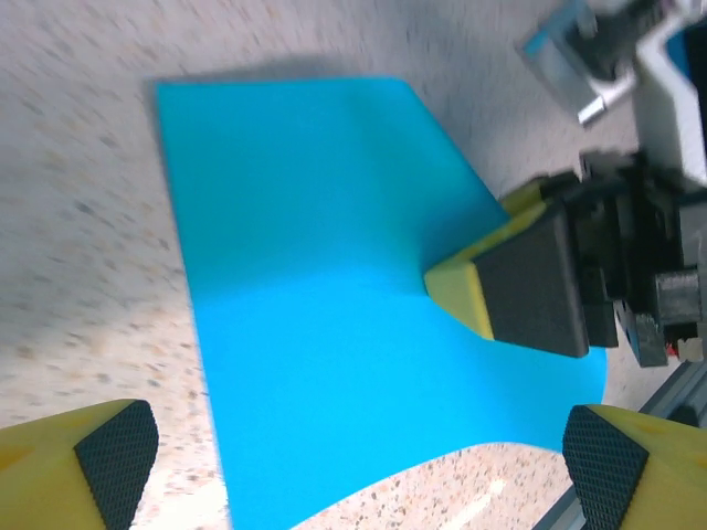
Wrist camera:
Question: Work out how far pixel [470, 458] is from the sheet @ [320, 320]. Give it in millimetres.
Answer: Around 133mm, point to point.

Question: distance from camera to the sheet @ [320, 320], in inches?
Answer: Somewhere near 8in.

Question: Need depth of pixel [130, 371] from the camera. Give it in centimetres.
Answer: That's 16cm.

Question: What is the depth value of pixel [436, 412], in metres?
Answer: 0.22m from the camera.

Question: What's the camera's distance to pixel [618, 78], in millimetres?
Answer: 139mm.

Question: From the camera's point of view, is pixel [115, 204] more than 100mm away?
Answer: Yes

